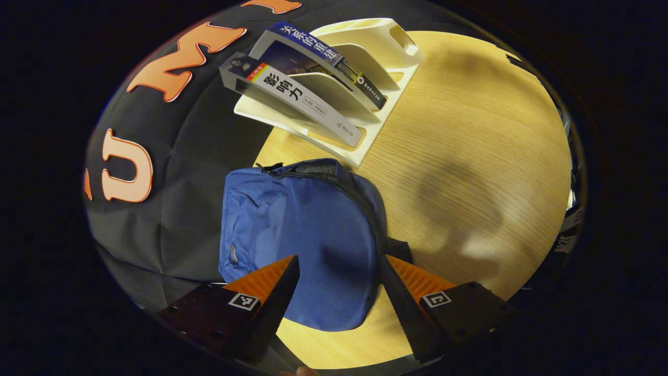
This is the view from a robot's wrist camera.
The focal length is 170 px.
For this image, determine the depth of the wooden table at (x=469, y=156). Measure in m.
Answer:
0.154 metres
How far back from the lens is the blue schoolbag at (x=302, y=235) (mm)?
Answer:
225 millimetres
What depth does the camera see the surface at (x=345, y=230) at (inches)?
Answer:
7.5 inches
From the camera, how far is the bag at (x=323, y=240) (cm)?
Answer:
20.3 centimetres
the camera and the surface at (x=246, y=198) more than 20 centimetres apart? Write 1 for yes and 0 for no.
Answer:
1
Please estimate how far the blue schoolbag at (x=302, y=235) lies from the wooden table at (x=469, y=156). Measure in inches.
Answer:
10.1 inches
